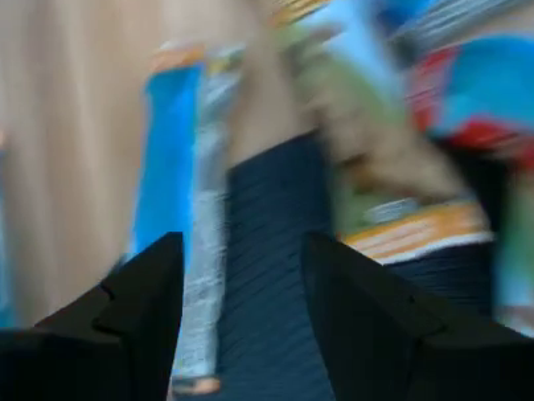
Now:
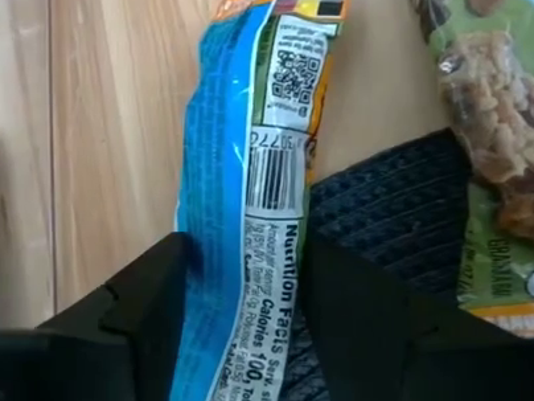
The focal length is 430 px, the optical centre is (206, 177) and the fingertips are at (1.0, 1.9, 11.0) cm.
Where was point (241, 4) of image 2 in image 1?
[174, 60]
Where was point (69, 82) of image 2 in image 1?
[46, 89]
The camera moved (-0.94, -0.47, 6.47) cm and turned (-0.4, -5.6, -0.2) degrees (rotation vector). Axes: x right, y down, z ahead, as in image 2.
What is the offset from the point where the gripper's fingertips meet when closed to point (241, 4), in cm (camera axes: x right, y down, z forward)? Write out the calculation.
Same point in image 1: (174, 60)
Lens distortion: small
Without the rotation = (174, 60) rotated by (0.4, 5.6, 0.2) degrees = (216, 57)
Disparity in y = 57 - 4 = 53 px
Pixels from centre = 57 - 177 = -120 px
Depth = (focal length * move down - pixels from centre * move ahead) / disparity = (430 * (-0.47) - (-120) * 6.47) / 53 = (-202.1 - (-776.4)) / 53 = 574.3 / 53 = 10.8 cm
Right of the camera = (x - centre x) * depth / focal length = (241 - 206) * 10.8 / 430 = 0.9 cm
Down from the camera = (y - centre y) * depth / focal length = (4 - 177) * 10.8 / 430 = -4.3 cm
From the fingertips = (right, down, depth) - fingertips = (0.9, -4.3, 10.8) - (1.0, 1.9, 11.0) = (-0.1, -6.2, -0.2) cm
Would the fingertips close on that exact spot? no
